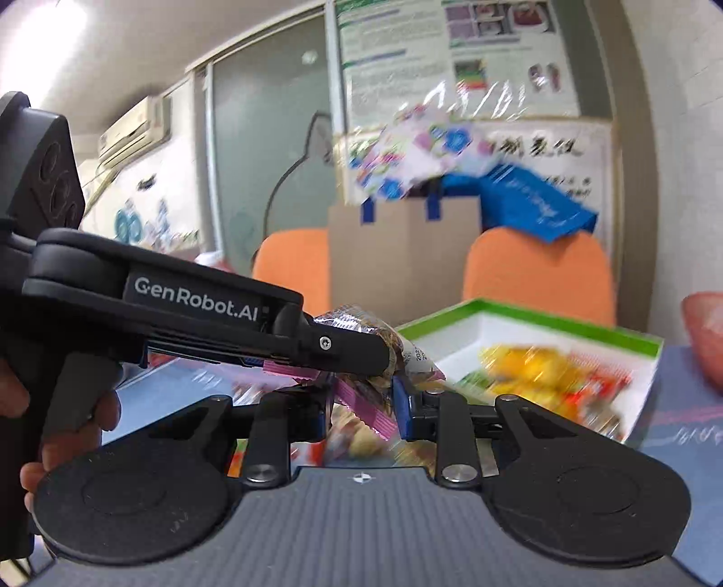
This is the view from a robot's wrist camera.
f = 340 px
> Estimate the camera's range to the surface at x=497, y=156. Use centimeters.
82.6 centimeters.
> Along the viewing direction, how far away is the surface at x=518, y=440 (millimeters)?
65 millimeters.
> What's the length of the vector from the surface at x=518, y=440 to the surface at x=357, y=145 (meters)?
1.133 meters.
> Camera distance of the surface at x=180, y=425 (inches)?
2.8 inches.
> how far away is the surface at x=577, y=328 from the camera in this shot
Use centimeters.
35.0 centimeters.
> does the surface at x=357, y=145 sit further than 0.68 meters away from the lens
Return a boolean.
True
